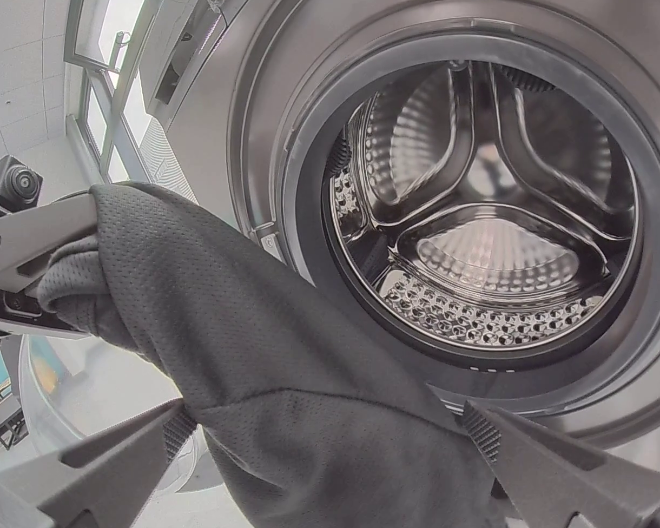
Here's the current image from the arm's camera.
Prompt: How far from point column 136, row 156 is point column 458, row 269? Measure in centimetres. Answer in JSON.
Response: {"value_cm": 280.9}

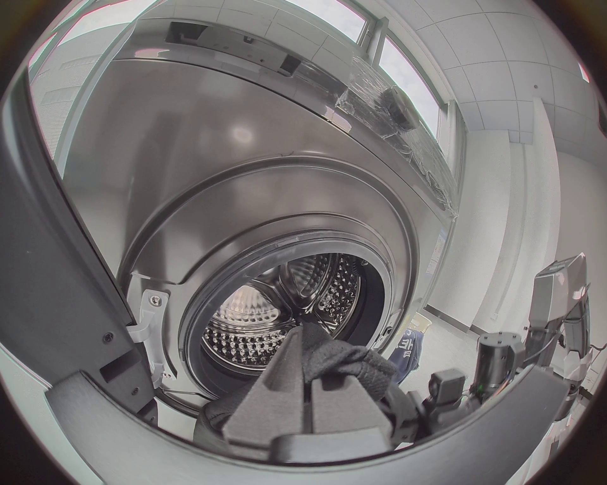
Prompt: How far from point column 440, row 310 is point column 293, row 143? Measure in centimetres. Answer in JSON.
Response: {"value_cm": 252.4}

